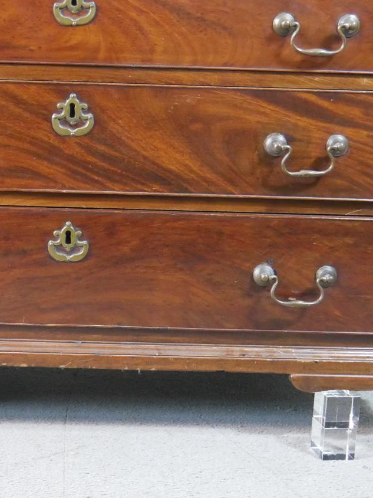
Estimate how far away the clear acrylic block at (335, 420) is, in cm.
153.0
